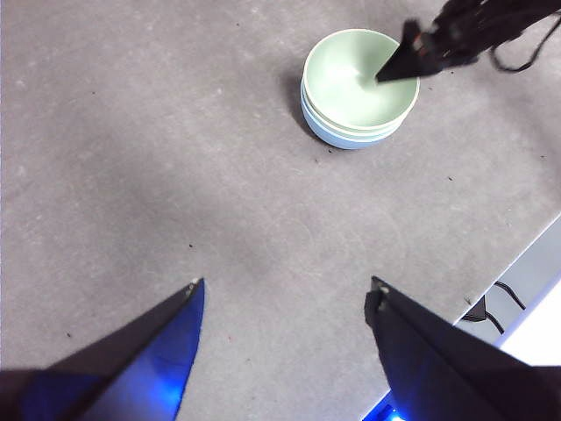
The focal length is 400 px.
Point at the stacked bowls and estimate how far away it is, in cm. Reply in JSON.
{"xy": [354, 91], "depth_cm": 54.4}
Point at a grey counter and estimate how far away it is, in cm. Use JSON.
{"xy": [158, 158], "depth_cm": 49.5}
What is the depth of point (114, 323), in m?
0.414
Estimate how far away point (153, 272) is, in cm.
43.9
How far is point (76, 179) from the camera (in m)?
0.469
